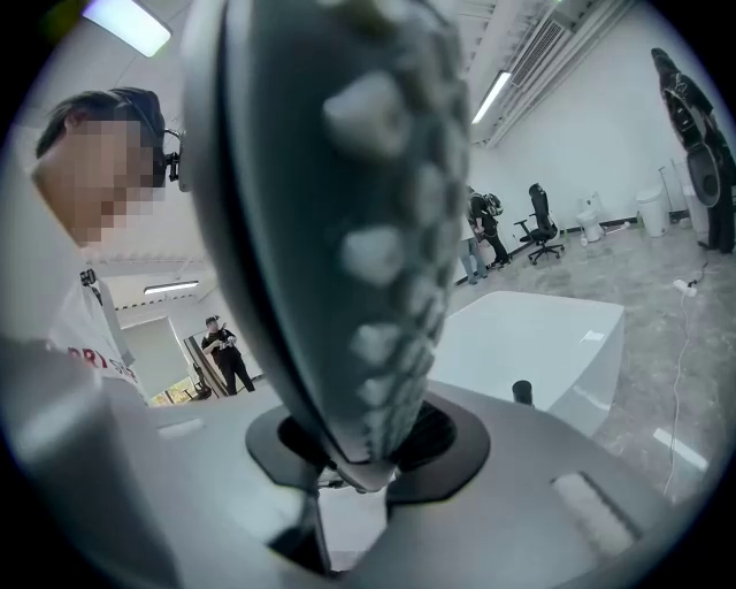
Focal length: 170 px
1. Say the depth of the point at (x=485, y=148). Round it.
9 feet
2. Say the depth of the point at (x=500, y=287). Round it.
7 feet
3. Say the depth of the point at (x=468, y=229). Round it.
9 feet
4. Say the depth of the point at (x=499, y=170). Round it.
9 feet
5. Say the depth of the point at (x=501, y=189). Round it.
10 feet
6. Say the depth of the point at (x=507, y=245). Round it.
10 feet
